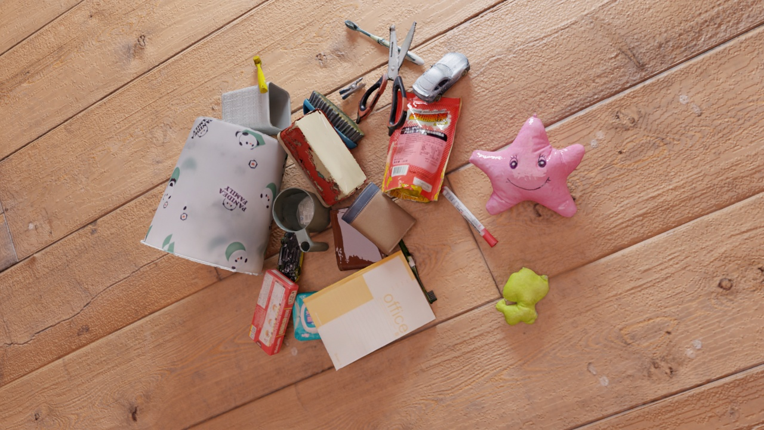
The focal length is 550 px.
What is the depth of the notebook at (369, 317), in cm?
101.2
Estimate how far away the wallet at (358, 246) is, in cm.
105.3
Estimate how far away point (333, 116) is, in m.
1.04
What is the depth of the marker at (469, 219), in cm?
100.6
